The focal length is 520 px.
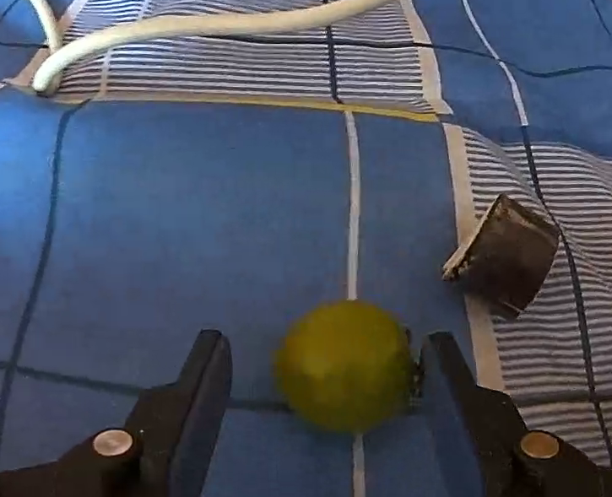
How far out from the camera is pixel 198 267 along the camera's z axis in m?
0.148

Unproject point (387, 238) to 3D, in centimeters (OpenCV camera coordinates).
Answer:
(2.5, -0.3, 15.9)

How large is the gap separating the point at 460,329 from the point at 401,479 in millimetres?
49

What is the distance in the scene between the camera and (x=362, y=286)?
15.1 cm

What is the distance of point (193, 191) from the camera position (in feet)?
0.517

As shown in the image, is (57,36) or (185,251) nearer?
(185,251)

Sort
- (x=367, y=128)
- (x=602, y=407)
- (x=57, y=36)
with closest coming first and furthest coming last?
(x=602, y=407)
(x=367, y=128)
(x=57, y=36)

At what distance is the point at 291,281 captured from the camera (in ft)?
0.489

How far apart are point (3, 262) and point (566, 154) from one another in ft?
0.689

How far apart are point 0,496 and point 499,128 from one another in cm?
20.0

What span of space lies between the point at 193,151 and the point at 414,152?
0.075m

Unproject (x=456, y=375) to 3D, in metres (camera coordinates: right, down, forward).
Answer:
(0.030, 0.025, 0.098)

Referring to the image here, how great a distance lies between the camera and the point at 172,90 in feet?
0.600

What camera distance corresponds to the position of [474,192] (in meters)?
0.172

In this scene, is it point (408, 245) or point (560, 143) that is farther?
point (560, 143)

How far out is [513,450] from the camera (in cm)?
7.6

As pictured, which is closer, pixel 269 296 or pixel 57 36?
pixel 269 296

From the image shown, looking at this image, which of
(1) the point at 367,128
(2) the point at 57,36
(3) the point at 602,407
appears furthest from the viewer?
(2) the point at 57,36

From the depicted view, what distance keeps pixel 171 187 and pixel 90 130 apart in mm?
34

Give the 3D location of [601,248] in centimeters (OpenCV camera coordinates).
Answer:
(10.8, 0.2, 16.8)

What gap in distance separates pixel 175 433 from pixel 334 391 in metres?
0.042

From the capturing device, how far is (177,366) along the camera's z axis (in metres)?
0.133

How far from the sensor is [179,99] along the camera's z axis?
0.574ft
